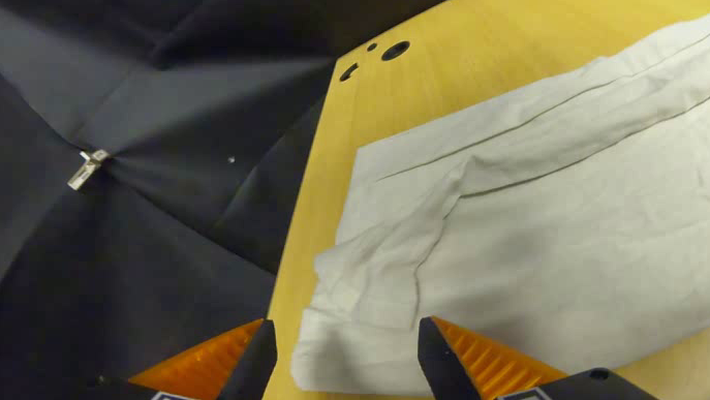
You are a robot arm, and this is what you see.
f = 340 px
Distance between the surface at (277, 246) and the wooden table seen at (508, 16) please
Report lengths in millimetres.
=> 589 mm.
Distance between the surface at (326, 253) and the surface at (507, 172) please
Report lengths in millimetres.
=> 152 mm.
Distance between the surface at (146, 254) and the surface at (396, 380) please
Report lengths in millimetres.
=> 518 mm.
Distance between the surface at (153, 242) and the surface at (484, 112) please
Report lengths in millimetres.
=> 557 mm.
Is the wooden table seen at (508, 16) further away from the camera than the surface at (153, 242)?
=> No.
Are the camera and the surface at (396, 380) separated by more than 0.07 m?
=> Yes.
